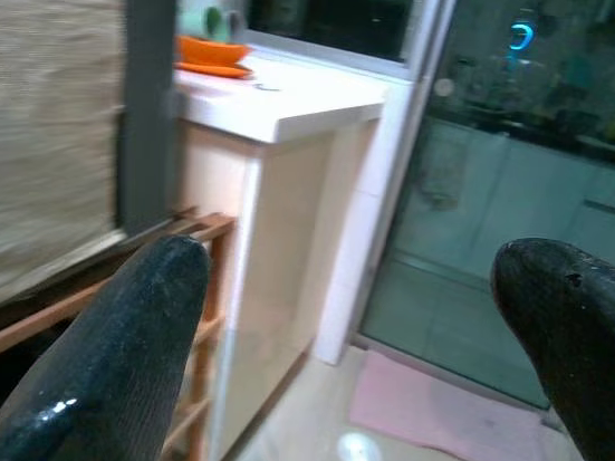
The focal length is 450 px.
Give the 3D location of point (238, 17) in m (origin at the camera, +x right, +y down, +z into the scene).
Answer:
(-0.151, -0.464, 0.973)

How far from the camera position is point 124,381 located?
6.2 cm

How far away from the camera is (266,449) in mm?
1010

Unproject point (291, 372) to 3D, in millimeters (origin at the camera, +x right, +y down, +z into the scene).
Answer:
(-42, 383, 1221)

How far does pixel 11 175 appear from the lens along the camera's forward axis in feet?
1.127

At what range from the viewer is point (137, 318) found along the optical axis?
68mm

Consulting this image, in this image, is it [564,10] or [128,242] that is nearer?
[128,242]

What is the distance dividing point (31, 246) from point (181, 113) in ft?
1.022

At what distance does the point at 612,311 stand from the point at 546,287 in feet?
0.045

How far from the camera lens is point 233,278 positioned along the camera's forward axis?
70.3 cm

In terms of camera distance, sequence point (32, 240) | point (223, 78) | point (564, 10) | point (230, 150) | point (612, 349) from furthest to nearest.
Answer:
1. point (564, 10)
2. point (223, 78)
3. point (230, 150)
4. point (32, 240)
5. point (612, 349)

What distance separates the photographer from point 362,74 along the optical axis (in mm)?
1023

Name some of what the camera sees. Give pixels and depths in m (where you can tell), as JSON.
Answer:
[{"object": "counter", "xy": [281, 107]}, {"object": "orange dish", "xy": [211, 51], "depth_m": 0.863}]

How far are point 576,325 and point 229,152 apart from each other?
59.7 cm

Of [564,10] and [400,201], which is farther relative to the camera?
[400,201]

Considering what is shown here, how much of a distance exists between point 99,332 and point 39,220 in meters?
0.372

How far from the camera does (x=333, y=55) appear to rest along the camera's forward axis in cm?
105.8

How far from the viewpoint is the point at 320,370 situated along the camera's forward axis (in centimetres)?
125.0
